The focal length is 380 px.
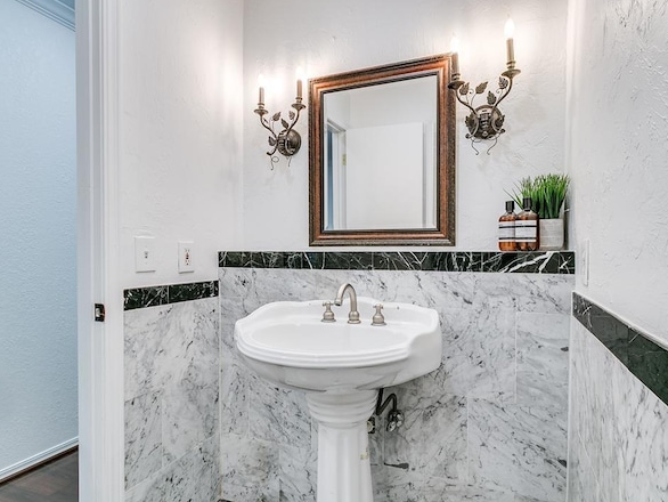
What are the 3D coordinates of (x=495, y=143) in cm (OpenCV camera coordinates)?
(59, -40, 140)

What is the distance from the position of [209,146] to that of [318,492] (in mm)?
1432

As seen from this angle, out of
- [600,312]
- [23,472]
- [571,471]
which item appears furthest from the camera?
[23,472]

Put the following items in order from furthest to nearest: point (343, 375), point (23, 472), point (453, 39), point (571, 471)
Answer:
point (23, 472)
point (453, 39)
point (571, 471)
point (343, 375)

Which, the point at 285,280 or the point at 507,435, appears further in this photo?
the point at 285,280

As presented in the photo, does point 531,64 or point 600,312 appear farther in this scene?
point 531,64

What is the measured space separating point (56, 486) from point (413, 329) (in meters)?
1.95

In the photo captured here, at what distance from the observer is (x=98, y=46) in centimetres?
121

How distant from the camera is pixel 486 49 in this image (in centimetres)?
142

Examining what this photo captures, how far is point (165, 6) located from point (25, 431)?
2.19m

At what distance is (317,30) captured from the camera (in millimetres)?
1694

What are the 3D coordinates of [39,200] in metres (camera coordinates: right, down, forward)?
(-1.62, -0.28, 2.05)

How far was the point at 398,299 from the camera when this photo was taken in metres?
1.47

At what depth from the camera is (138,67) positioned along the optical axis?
1.34 metres

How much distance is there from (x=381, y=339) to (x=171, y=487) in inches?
39.5

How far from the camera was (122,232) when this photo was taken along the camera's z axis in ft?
4.18

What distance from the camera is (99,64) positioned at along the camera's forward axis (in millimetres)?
1209

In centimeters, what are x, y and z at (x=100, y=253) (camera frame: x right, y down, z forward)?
(-75, 1, 121)

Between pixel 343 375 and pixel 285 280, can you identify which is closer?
pixel 343 375

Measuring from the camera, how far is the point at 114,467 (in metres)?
1.22

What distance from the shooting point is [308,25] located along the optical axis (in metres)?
1.71

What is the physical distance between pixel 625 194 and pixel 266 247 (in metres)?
1.38

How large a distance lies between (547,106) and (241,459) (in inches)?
74.8
